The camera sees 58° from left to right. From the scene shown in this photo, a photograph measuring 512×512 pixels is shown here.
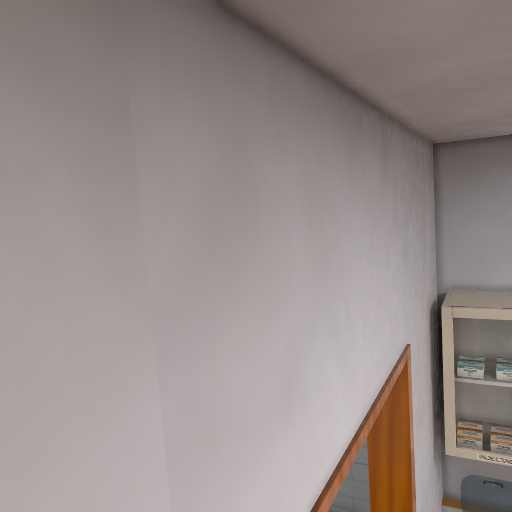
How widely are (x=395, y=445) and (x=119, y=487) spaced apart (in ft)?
4.155

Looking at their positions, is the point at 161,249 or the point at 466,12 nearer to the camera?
the point at 161,249

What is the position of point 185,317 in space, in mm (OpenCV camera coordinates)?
(-64, 56, 418)

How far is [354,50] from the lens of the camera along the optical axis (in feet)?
2.173

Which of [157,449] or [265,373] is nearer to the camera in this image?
[157,449]

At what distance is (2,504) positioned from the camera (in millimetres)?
263

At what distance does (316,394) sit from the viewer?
0.714m

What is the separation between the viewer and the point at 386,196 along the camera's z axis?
1178 mm

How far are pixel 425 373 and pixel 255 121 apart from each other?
1.505 meters

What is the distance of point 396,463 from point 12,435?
1398mm

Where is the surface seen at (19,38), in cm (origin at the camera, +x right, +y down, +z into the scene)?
(-14.3, -13.1, 27.6)

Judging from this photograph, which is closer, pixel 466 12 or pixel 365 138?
pixel 466 12

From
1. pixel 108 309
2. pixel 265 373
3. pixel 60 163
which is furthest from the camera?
pixel 265 373

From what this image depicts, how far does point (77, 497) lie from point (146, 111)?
291mm

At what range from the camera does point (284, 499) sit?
1.982ft

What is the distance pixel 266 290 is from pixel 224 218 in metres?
0.126

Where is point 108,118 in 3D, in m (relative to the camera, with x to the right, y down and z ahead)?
(-0.109, -0.102, 0.338)

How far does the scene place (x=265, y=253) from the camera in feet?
1.848

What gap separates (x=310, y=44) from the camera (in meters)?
0.623

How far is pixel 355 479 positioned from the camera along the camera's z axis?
7.961 ft

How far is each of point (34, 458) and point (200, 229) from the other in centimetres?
23.4

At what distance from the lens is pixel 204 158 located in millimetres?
448

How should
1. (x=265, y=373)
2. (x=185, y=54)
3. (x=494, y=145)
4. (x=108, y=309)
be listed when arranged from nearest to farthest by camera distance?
1. (x=108, y=309)
2. (x=185, y=54)
3. (x=265, y=373)
4. (x=494, y=145)
